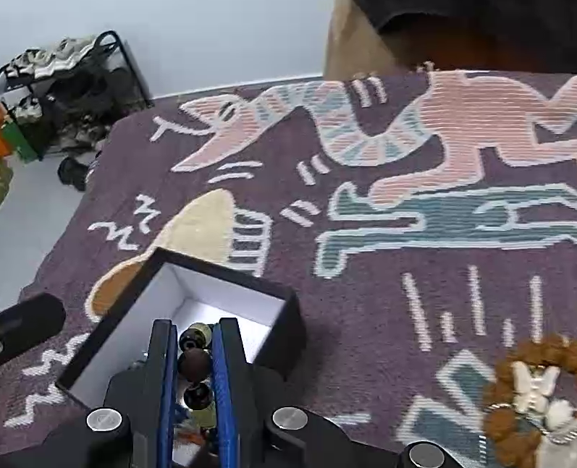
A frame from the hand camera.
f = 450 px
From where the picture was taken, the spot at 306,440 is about 3 inches away.
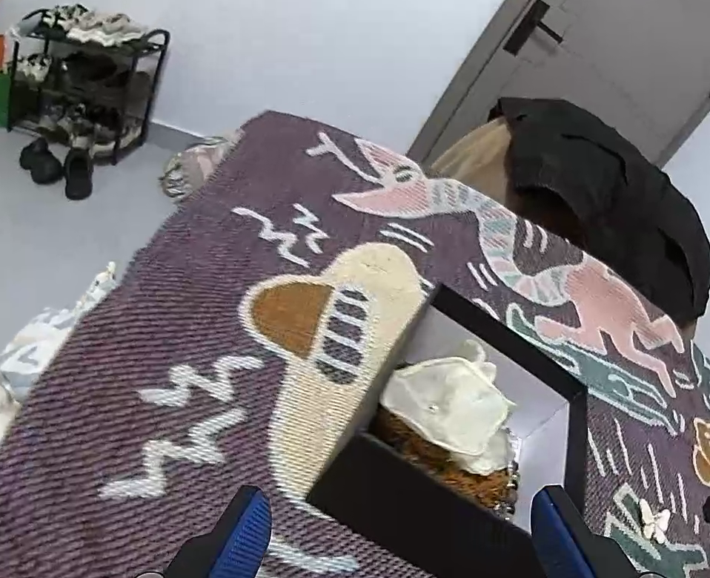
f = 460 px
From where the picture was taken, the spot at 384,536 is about 7 inches away.
